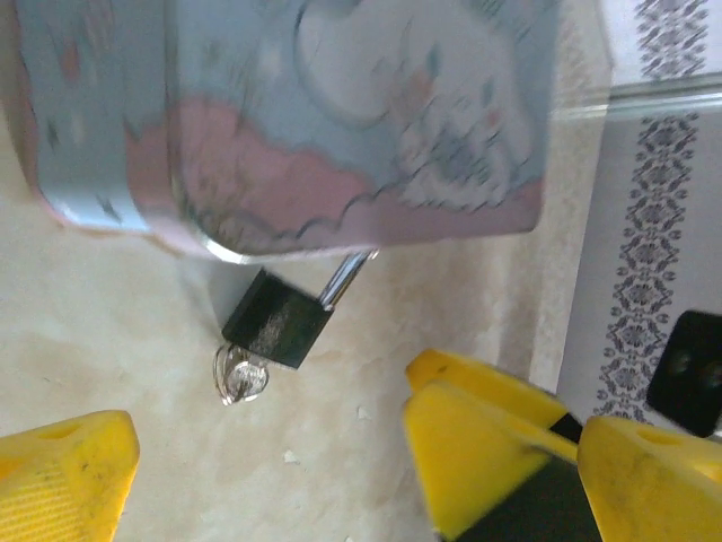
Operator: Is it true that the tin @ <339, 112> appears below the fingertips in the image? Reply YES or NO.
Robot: NO
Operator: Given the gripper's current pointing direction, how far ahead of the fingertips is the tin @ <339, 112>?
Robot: 2 cm
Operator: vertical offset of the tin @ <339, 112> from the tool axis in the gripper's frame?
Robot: up 6 cm
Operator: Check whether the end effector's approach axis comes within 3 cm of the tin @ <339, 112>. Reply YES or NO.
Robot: NO
